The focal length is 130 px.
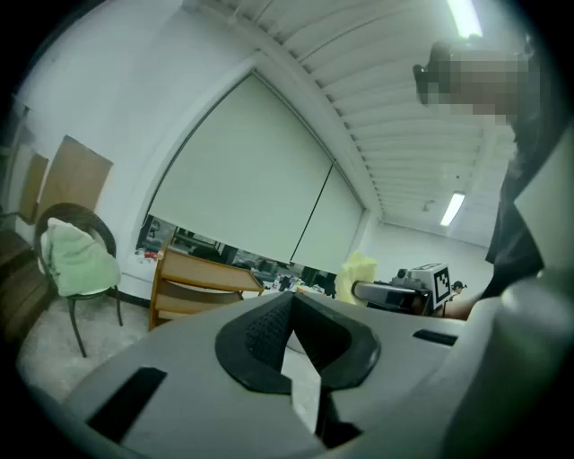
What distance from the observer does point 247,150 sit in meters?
1.215

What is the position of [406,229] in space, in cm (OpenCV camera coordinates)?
(314.3, 0.4, 302.9)

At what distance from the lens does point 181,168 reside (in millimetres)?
899

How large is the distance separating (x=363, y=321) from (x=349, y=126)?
238.1cm

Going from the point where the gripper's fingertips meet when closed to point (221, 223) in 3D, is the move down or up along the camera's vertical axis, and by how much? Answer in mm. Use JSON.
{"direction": "up", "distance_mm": 104}

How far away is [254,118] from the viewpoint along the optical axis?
45.99 inches

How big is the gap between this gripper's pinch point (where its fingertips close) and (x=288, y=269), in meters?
2.385

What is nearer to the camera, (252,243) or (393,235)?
(252,243)

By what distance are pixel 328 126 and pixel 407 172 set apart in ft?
5.093

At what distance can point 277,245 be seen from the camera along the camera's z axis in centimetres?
168.4

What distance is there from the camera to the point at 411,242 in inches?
111.72

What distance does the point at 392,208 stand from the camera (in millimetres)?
2949

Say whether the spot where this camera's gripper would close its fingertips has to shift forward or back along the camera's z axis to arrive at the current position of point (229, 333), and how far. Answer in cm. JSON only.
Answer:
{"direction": "back", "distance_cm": 5.9}

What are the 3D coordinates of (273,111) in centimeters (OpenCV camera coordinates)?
(-19.7, -135.8, 127.0)

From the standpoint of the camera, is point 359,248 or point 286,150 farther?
point 359,248

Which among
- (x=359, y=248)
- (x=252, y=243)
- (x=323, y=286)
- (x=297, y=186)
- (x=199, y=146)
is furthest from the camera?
(x=359, y=248)

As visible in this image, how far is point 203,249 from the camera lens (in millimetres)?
1388

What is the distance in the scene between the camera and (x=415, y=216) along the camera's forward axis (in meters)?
2.628

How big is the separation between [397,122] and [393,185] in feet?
4.455

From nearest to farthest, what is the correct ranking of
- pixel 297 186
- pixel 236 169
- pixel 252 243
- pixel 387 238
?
pixel 236 169 < pixel 252 243 < pixel 297 186 < pixel 387 238

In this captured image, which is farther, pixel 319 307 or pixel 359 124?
pixel 359 124

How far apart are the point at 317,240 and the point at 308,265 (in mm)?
439

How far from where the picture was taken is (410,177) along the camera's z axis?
1.836 meters

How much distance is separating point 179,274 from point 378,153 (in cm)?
277.0

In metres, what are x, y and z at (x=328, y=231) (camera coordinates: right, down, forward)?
(0.661, 0.050, 2.327)

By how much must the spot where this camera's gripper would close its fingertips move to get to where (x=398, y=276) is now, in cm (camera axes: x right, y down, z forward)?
(21.0, 4.3, 11.4)

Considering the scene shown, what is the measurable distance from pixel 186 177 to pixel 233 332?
52.42 inches
